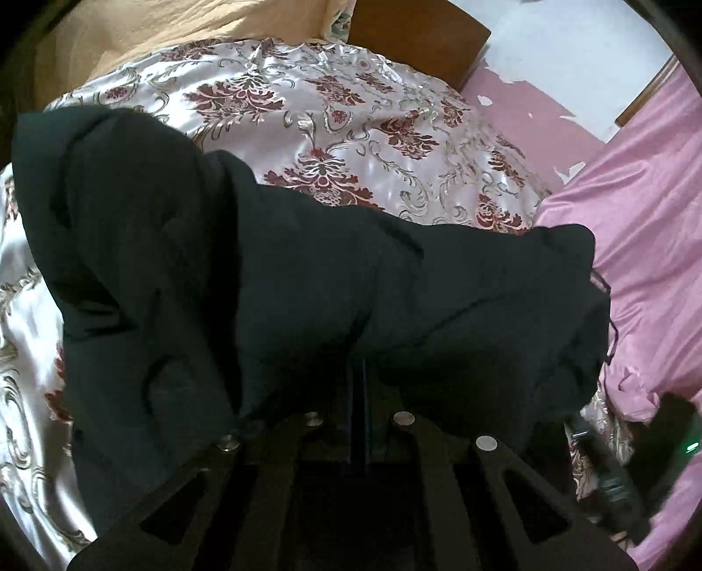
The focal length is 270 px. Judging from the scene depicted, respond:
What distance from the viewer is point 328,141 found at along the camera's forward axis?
361 mm

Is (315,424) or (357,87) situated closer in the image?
(315,424)

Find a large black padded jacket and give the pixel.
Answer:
[306,281]

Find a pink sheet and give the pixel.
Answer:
(649, 245)

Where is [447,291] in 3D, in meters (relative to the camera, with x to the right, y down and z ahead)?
(0.051, -0.002, 0.137)

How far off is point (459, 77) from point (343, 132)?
123.7cm

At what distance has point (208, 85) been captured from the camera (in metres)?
0.285

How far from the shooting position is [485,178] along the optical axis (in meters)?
0.572

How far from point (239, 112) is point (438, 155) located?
392 millimetres

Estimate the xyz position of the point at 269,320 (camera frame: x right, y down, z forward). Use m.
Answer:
(-0.034, 0.010, 0.105)

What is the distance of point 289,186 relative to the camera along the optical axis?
288 mm

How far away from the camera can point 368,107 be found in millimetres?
521

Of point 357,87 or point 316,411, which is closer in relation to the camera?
point 316,411

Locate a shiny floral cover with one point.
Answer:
(351, 110)

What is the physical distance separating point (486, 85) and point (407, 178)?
3.987 feet

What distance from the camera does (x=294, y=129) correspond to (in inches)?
12.25

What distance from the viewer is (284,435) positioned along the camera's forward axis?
0.221ft

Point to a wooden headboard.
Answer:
(417, 39)

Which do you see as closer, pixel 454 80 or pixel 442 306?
pixel 442 306

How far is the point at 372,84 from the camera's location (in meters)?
0.650

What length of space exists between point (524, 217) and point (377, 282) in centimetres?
56.9
